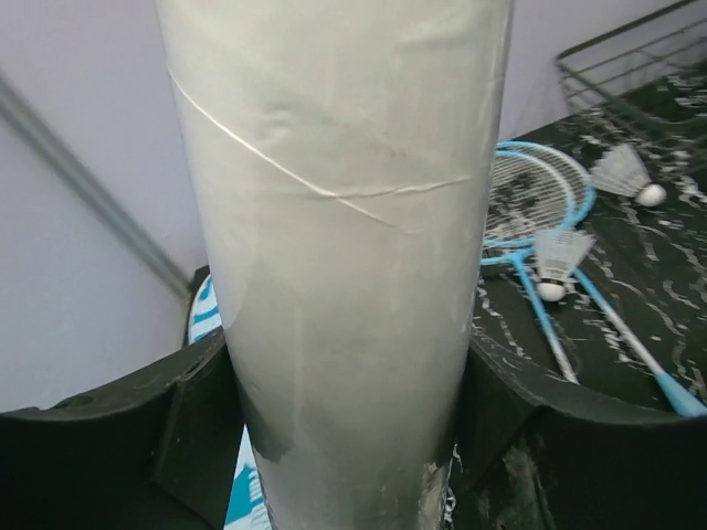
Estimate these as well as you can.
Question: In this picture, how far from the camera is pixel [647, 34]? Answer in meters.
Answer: About 0.63 m.

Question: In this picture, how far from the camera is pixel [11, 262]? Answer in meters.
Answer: About 0.48 m.

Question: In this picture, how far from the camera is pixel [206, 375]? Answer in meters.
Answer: About 0.10 m.

